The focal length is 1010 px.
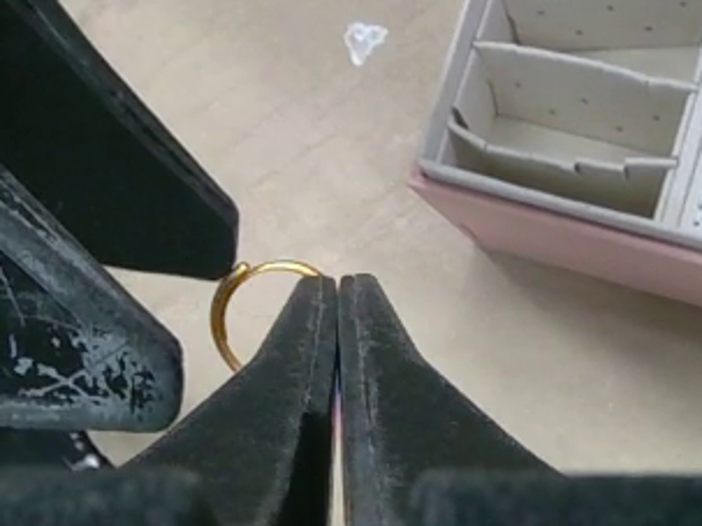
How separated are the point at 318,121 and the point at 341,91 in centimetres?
1.4

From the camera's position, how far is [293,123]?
37.8 cm

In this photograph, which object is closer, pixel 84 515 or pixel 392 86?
pixel 84 515

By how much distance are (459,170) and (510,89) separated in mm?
39

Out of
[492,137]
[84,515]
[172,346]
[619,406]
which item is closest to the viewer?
[84,515]

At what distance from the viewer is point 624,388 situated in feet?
1.045

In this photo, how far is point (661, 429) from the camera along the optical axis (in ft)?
1.026

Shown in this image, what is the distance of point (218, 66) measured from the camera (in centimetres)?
39.5

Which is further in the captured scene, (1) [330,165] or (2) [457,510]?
(1) [330,165]

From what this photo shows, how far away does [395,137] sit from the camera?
36.2 cm

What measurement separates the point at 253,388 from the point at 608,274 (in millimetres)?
225

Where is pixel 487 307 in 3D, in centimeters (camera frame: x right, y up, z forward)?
(4.6, -1.4, 33.8)

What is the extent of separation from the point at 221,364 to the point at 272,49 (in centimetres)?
12.2

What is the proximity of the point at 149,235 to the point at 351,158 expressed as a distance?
0.201m

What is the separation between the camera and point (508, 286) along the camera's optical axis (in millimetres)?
337

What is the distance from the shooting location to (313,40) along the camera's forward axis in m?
0.382

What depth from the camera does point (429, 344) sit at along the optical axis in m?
0.343

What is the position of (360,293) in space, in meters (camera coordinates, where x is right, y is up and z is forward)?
(0.001, -0.004, 0.133)

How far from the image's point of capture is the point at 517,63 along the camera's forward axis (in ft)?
0.898

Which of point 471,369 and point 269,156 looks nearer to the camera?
point 471,369

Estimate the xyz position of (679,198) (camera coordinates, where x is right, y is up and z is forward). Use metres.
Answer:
(0.081, 0.016, 0.246)

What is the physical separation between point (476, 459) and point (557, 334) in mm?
255

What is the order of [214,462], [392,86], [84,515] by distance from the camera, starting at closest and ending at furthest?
[84,515]
[214,462]
[392,86]
